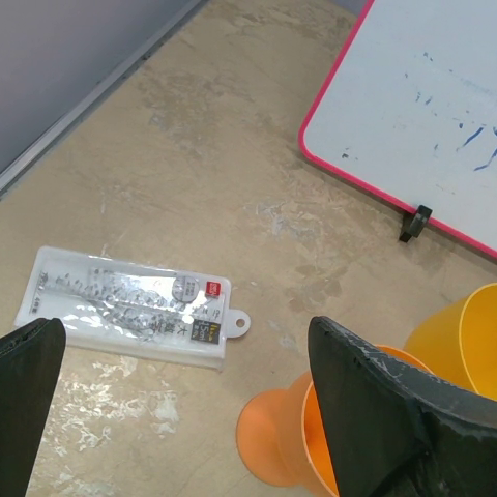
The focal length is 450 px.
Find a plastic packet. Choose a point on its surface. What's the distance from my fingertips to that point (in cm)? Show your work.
Where the fingertips would meet: pixel (184, 328), depth ≈ 14.8 cm
Plastic packet: pixel (135, 310), depth ≈ 38.3 cm
Forward = object depth − fingertip depth = 38.3 − 14.8 = 23.5 cm
Right of the fingertips ≈ -5.5 cm
Down from the fingertips ≈ 2.4 cm
Total distance = √(forward² + right² + down²) = √(23.5² + (-5.5)² + 2.4²) = 24.3 cm
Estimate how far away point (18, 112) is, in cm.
43.2
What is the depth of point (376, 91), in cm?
41.9
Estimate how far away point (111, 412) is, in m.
0.351
